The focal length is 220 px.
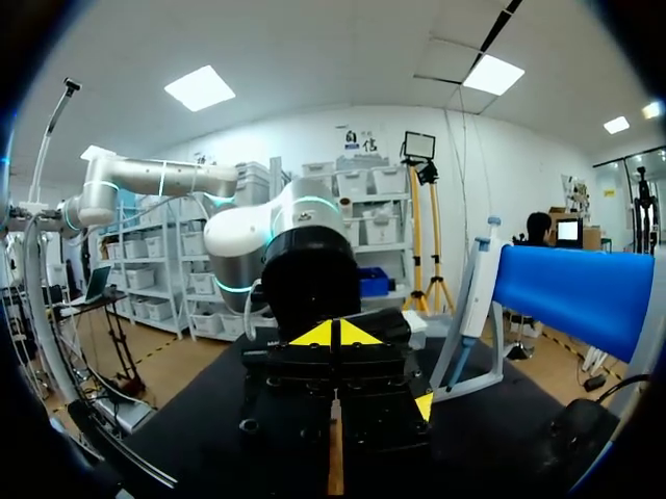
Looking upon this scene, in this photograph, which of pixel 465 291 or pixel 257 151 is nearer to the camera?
pixel 465 291

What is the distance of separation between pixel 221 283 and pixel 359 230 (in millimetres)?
1621

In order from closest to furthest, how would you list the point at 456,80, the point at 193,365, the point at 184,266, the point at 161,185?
the point at 161,185
the point at 193,365
the point at 456,80
the point at 184,266

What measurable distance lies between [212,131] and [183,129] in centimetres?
44.3

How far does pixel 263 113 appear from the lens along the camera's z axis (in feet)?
7.468

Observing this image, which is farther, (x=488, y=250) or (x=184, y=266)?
(x=184, y=266)

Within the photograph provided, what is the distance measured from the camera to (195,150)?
2.413 meters

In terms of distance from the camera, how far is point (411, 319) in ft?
1.712

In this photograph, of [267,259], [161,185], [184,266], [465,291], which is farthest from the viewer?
[184,266]

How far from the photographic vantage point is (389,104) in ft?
7.426

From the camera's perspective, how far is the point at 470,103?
6.572ft

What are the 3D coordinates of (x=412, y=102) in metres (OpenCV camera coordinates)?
(0.923, -1.731, 2.182)

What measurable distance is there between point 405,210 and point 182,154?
3111 mm

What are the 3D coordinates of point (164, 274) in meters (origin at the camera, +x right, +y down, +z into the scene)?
(-2.485, 0.459, 2.422)

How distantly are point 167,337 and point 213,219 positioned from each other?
2724 millimetres

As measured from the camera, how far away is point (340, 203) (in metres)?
1.672

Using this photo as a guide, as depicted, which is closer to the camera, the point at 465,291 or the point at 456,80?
the point at 465,291

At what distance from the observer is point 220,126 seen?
233.0 cm

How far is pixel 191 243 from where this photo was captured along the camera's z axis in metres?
1.899

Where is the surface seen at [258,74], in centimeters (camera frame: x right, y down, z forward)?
(-75.0, -160.7, 153.0)

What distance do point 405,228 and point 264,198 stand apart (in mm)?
1460

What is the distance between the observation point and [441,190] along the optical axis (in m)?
2.281

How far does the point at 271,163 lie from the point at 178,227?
122.6 cm
